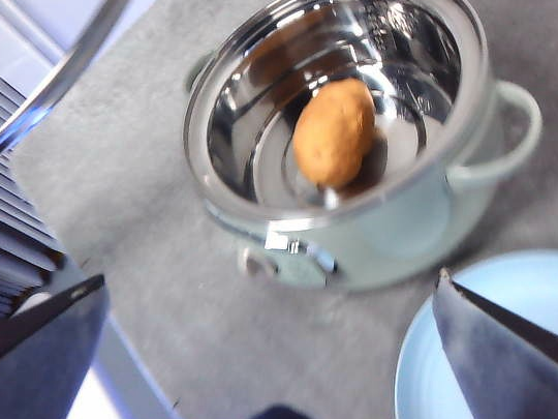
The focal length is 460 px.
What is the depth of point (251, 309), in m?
0.44
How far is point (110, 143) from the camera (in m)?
0.66
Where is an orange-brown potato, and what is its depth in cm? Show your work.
Location: (336, 131)
Edges: (310, 181), (361, 81)
Apparent size = √((361 − 310)² + (181 − 81)²) = 112 px
Actual size ≈ 9.3 cm
Distance = focal length × actual size / apparent size = 460 × 9.3 / 112 = 38.2 cm
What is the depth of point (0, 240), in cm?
144.8
